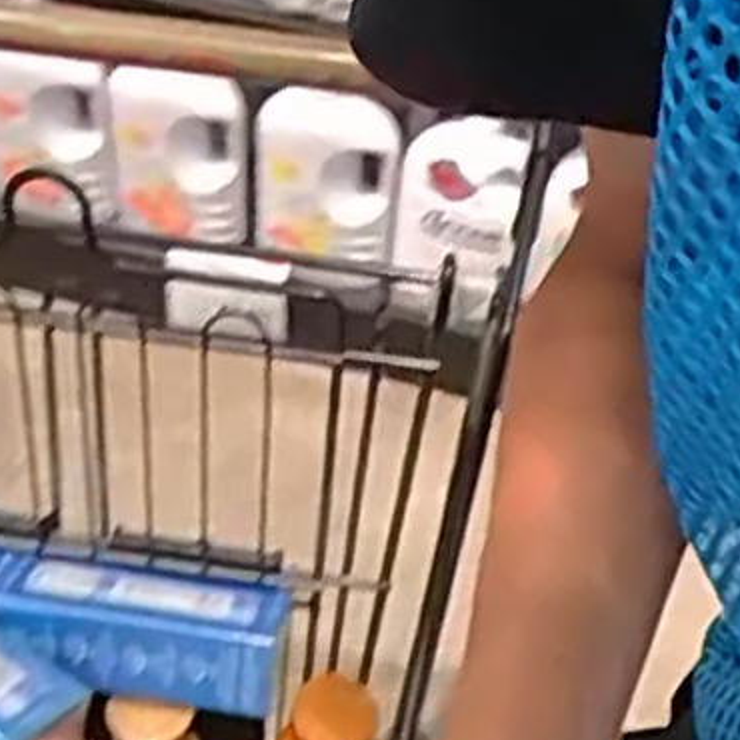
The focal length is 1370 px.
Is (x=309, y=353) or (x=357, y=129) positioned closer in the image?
(x=309, y=353)

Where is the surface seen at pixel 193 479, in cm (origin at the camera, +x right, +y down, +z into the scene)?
(-9.1, 5.6, 70.3)

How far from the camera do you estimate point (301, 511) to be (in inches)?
28.14

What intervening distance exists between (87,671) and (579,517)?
1.311ft

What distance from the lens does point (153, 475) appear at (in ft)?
2.332

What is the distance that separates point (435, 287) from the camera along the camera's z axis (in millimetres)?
652

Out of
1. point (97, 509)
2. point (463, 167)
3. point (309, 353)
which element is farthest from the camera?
point (463, 167)

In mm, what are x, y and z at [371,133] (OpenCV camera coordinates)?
(1, -246, 1418)

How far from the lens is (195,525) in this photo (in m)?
0.725

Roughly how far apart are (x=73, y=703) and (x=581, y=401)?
36.9 cm

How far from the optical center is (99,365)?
0.671 meters

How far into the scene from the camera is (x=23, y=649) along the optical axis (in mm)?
693

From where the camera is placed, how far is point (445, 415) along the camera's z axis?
0.683 m

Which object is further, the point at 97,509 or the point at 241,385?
the point at 97,509

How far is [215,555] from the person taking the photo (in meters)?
0.738

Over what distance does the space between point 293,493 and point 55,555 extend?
0.139m

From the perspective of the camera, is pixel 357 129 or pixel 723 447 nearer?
pixel 723 447

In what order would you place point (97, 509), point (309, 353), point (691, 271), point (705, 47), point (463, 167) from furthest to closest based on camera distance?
1. point (463, 167)
2. point (97, 509)
3. point (309, 353)
4. point (691, 271)
5. point (705, 47)

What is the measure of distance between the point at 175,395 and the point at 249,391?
0.124 ft

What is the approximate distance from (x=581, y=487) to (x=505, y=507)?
0.078 ft

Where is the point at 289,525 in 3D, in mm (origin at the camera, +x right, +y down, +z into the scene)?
(-42, 81, 720)

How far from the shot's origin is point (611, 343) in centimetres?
39.7

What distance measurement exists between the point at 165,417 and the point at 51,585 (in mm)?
118
